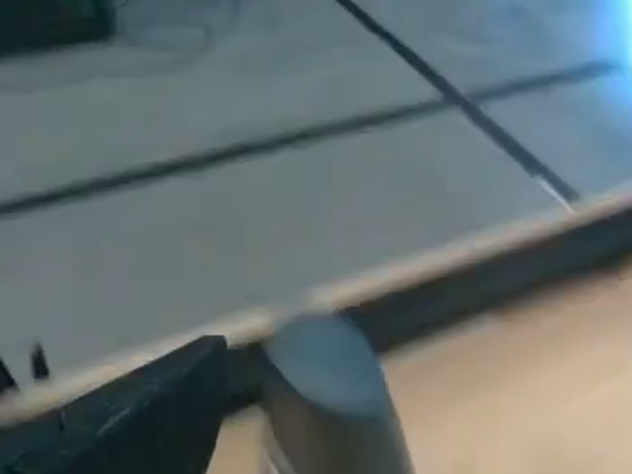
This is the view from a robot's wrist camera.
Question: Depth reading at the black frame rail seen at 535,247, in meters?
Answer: 0.26

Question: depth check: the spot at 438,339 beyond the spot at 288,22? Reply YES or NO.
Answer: NO

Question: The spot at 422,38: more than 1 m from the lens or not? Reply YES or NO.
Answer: YES

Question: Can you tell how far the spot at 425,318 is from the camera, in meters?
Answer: 0.24

